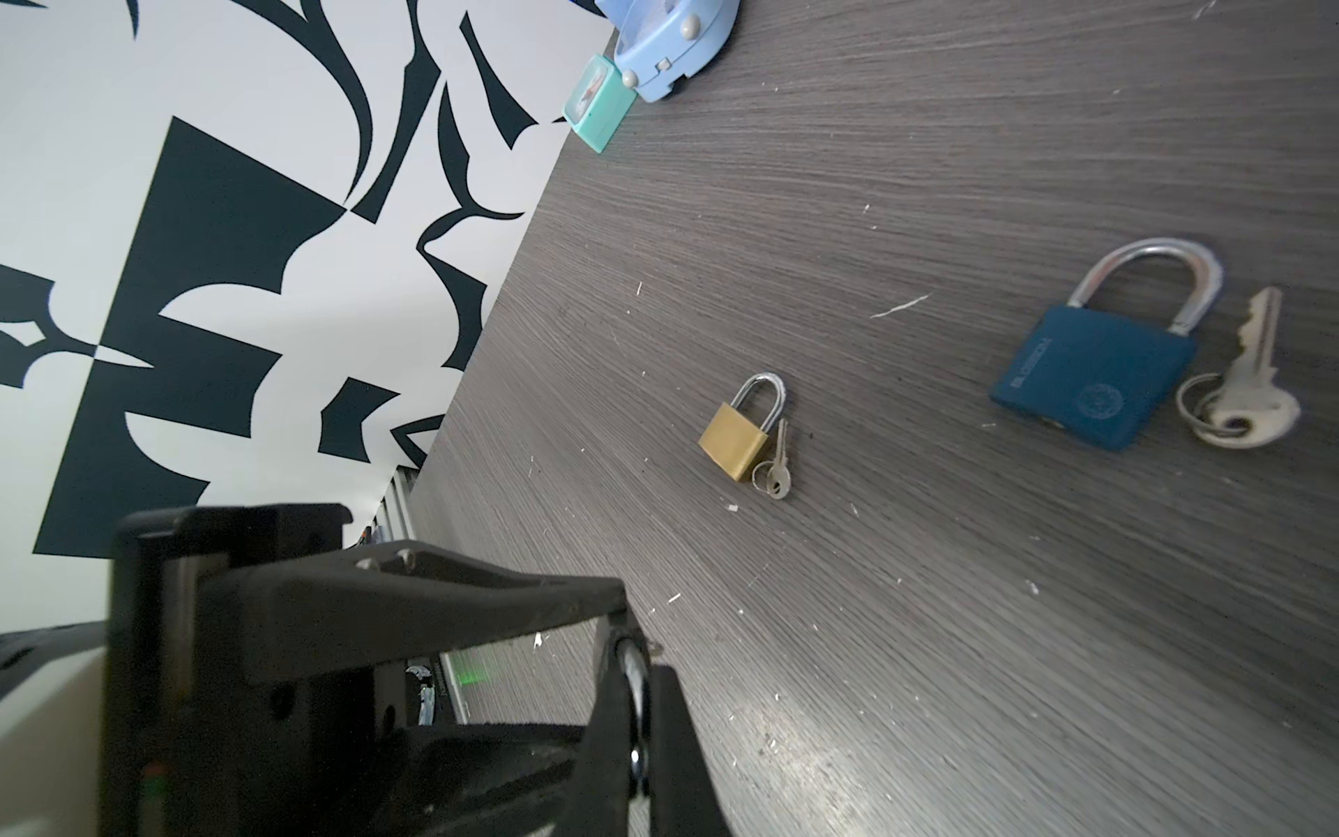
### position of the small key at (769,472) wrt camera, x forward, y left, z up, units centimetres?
[23.0, -6.3, -2.3]

